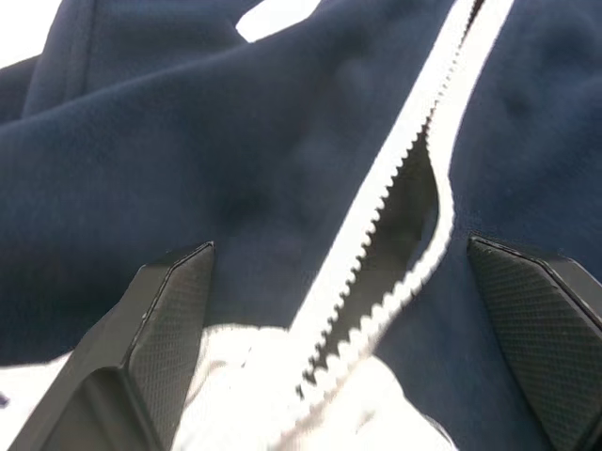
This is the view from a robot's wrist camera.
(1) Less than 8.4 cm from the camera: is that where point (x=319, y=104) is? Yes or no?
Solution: No
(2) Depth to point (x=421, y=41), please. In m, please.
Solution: About 0.114 m
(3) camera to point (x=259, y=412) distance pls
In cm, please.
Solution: About 7.3 cm
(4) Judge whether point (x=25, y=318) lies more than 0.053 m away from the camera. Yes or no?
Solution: Yes
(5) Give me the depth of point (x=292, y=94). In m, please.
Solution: About 0.110 m
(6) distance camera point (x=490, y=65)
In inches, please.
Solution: About 4.5 in
